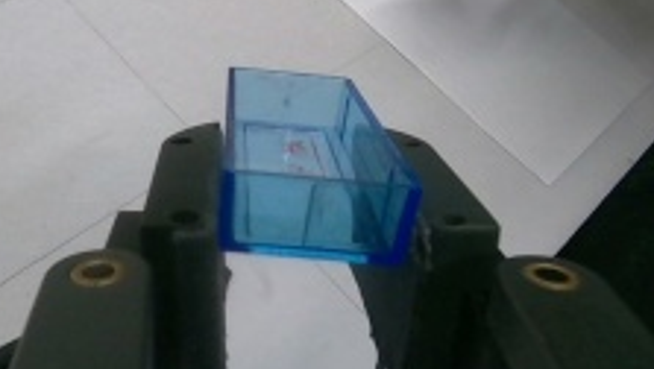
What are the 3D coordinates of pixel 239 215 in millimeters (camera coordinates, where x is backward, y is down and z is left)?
(-90, 4, 13)

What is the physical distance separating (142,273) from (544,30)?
0.287 metres

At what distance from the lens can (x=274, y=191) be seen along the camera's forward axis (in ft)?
0.292

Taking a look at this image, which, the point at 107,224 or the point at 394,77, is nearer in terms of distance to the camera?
the point at 107,224

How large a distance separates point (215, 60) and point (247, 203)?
163 millimetres

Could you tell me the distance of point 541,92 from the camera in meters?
0.297

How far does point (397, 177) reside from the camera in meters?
0.094

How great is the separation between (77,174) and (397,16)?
16.1 centimetres

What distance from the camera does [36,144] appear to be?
19.6 centimetres

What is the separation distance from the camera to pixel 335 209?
0.091 meters

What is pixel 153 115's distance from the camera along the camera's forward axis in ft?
0.716

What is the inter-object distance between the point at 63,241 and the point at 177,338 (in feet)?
0.376

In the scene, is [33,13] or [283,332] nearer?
[283,332]

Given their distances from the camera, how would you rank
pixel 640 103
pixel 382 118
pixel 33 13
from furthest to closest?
pixel 640 103, pixel 382 118, pixel 33 13

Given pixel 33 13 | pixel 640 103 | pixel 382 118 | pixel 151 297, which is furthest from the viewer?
pixel 640 103

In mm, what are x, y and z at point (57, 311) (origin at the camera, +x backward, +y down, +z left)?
(-67, 14, 30)

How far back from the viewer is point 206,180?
0.307 feet

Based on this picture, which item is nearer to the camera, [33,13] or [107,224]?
[107,224]

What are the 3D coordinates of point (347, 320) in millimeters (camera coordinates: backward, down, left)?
(-203, 44, -6)

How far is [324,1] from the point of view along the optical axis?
0.280 meters

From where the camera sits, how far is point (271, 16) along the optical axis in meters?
0.264

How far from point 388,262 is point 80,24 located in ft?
0.592

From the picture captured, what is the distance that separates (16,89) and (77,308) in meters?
0.162
